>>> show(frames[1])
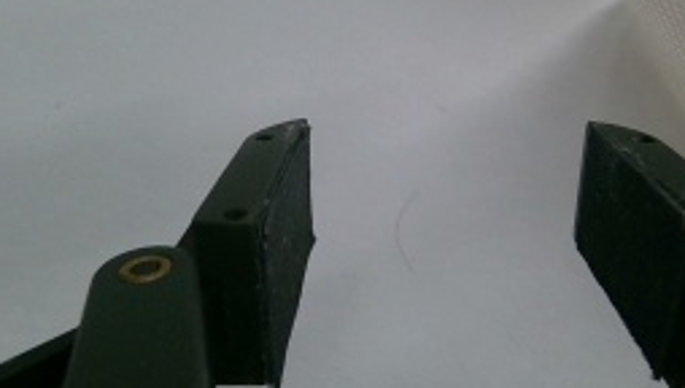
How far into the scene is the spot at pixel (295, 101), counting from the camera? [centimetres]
19.3
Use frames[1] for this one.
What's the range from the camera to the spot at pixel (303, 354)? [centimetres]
16.7
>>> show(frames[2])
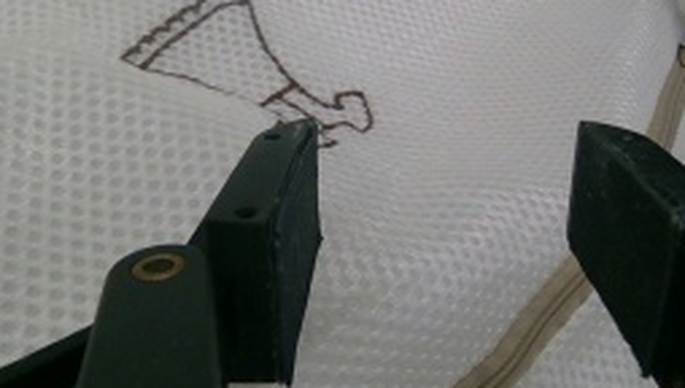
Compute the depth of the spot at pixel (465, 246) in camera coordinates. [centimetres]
16.6
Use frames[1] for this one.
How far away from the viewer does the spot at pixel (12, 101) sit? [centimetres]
16.4
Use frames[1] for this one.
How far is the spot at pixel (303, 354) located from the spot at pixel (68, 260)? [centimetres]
6.6
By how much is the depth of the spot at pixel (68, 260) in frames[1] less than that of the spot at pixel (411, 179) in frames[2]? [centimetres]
3.3
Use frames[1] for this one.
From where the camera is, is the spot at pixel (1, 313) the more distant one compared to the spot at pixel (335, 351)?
No.
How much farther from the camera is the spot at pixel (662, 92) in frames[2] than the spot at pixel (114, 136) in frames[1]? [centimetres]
6.7
